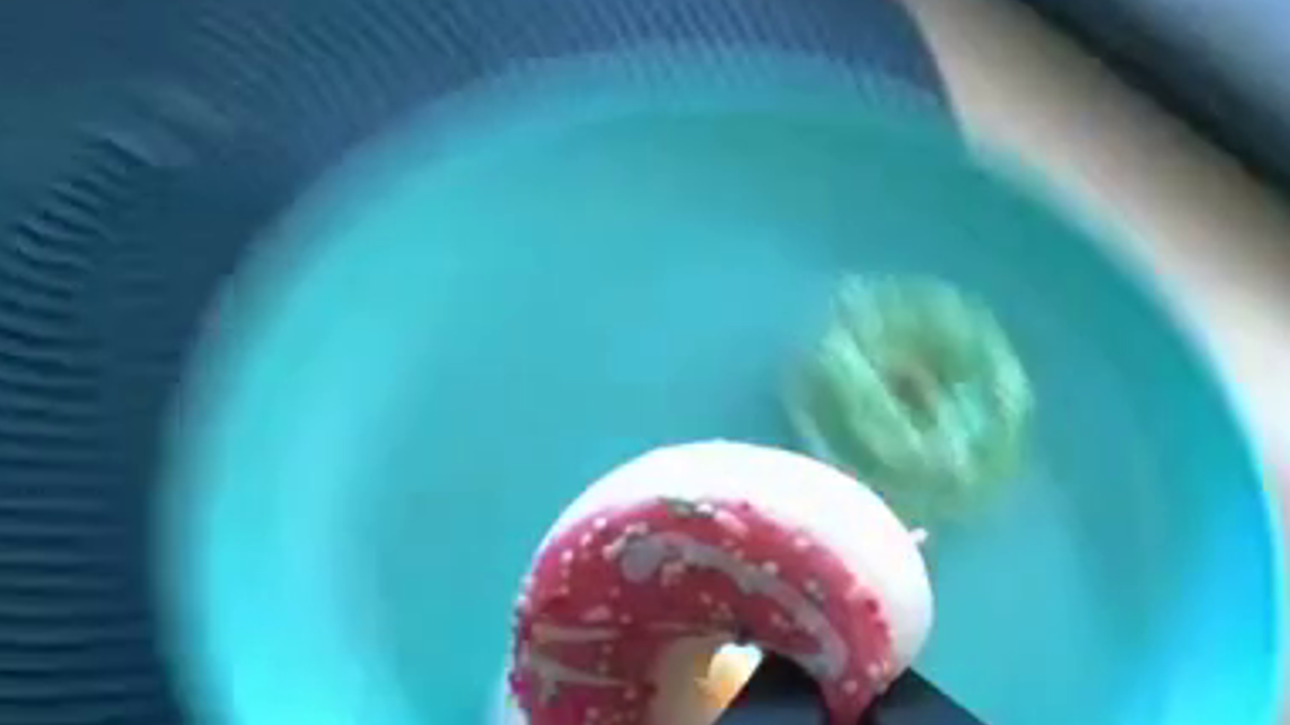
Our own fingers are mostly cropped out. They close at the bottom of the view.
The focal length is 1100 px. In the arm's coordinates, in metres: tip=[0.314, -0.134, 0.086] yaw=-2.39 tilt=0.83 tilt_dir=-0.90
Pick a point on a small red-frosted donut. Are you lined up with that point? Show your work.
Small red-frosted donut: at (719, 614)
Spot straight below the gripper: (846, 695)
Error right in the image ≈ -0.013 m
Error up in the image ≈ 0.002 m
Image right, in the arm's axes = (cos(yaw), sin(yaw)) = (cos(-2.39), sin(-2.39)) = (-0.731, -0.683)
Image up, in the arm's axes = (-sin(yaw), cos(yaw)) = (0.683, -0.731)
Move = error right × image right + error up × image up = -0.013 × (-0.731, -0.683) + 0.002 × (0.683, -0.731) = (0.011, 0.007) m
New position = tip + move = (0.314, -0.134) + (0.011, 0.007) = (0.325, -0.127) m
Distance to move = √(0.011² + 0.007²) = 0.013 m
Lined up (within 0.02 m)? 0.013 < 0.02, so yes
